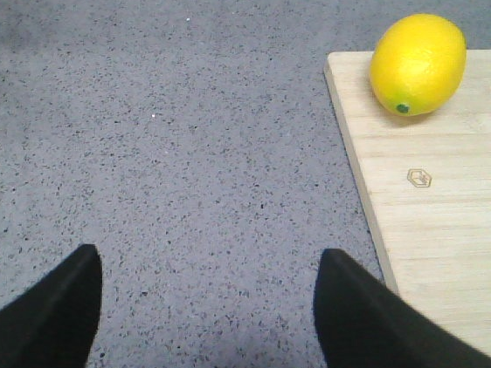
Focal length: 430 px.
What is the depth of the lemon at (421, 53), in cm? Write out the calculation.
True size ≈ 7.9 cm
Endpoints: (401, 114), (434, 15)
Size in pixels = √((434 - 401)² + (114 - 15)²) = 104 px
Distance from the camera = focal length · true size / size in pixels = 430 · 7.9 / 104 = 32.7 cm
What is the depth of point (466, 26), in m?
0.448
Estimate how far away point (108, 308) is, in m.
0.272
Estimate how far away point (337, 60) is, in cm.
38.5
